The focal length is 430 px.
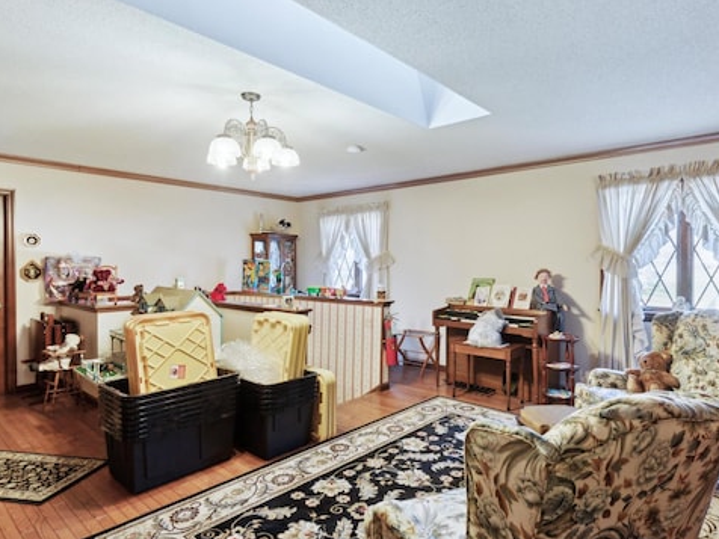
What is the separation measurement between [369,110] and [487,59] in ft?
3.10

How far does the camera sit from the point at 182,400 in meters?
2.43

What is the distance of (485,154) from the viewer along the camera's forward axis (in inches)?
166

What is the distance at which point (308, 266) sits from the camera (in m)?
6.81

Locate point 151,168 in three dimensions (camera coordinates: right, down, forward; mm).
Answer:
(-2302, -1119, 4766)

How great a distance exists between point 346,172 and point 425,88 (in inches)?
73.6

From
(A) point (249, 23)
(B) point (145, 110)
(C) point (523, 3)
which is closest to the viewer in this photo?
(C) point (523, 3)

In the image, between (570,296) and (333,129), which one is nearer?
(333,129)

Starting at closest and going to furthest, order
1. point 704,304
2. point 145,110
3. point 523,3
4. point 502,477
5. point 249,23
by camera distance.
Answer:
point 502,477
point 523,3
point 249,23
point 145,110
point 704,304

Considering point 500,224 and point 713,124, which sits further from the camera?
point 500,224

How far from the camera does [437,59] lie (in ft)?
7.31

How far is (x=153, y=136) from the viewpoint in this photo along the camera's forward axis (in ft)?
11.7

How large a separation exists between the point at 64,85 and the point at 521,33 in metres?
2.52

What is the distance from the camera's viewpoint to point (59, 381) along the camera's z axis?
4.18 metres

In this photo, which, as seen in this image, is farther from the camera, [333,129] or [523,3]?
[333,129]

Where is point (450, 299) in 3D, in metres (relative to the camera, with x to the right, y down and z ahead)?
(1.00, 0.33, 4.78)

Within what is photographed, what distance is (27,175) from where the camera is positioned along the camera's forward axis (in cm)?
430

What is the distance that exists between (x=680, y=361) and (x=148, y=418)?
3267 mm

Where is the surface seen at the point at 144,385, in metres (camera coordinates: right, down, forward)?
(-1.18, 0.64, 2.36)

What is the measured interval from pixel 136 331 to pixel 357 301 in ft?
7.36

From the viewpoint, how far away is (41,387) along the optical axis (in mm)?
4349

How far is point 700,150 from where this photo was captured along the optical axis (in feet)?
11.9

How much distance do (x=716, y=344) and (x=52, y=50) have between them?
3979 millimetres
